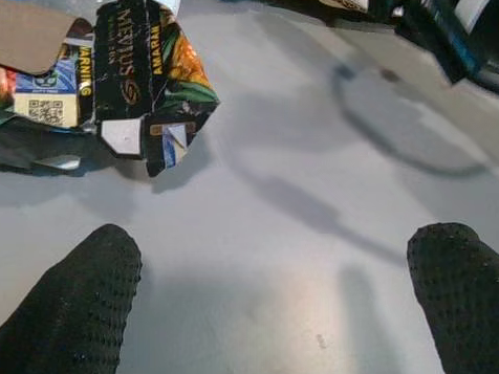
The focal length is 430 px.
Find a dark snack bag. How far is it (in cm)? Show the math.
Position in the image: (153, 90)
Edges: (95, 107), (197, 56)
Size in pixels = √((197 − 95)² + (107 − 56)²) = 114 px
Physical size ≈ 3.7 cm
Depth = focal length × physical size / size in pixels = 430 × 3.7 / 114 = 14.0 cm
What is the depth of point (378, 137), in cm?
22.2
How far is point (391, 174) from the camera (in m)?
0.20
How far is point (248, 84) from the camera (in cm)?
21.4
